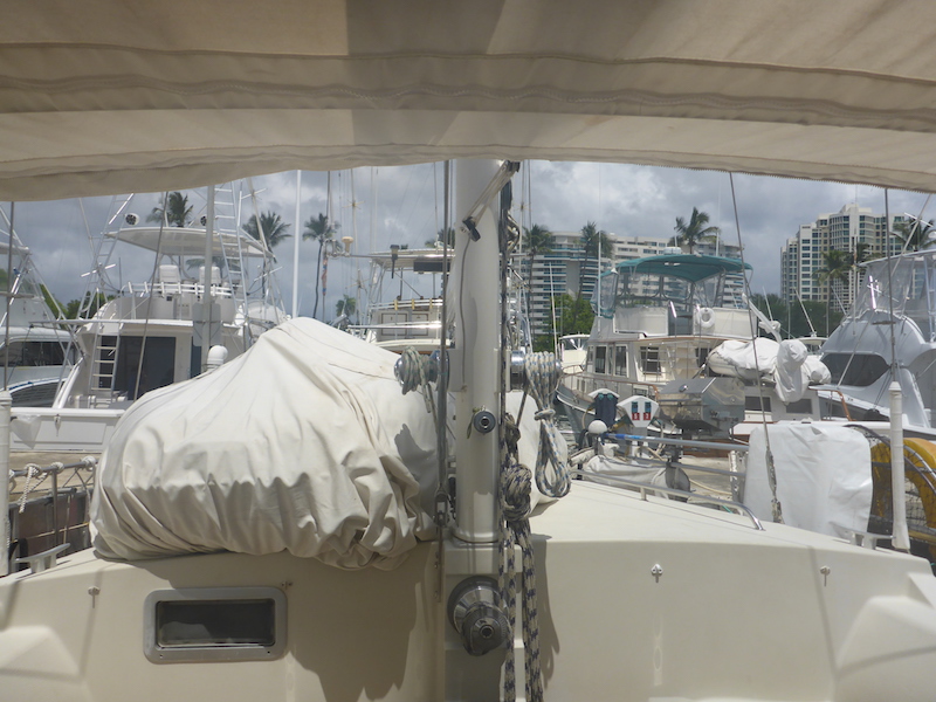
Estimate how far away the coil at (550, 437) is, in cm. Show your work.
Opposite edges: (541, 352), (554, 497)
Real size: about 39.0 cm
Apparent size = sqrt((554 - 541)^2 + (497 - 352)^2) = 146 px
Focal length: about 760 px
Distance = focal length * real size / apparent size = 760 * 39.0 / 146 = 203.0 cm
